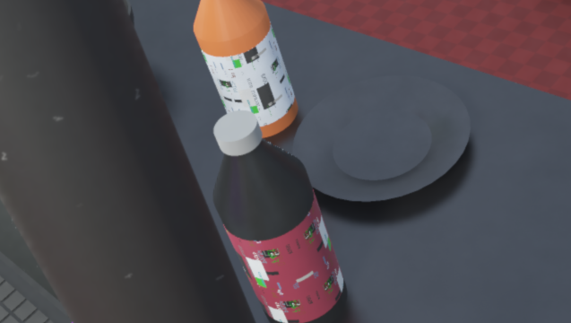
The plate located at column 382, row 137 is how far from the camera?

0.803 m

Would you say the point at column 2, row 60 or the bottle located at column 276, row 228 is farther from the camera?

the bottle located at column 276, row 228

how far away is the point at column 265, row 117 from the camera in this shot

0.834 m

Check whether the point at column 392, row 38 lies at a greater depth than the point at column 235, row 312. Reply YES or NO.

YES

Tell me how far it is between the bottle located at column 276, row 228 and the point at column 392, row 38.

1.672 m

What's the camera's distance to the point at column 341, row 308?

0.681 m

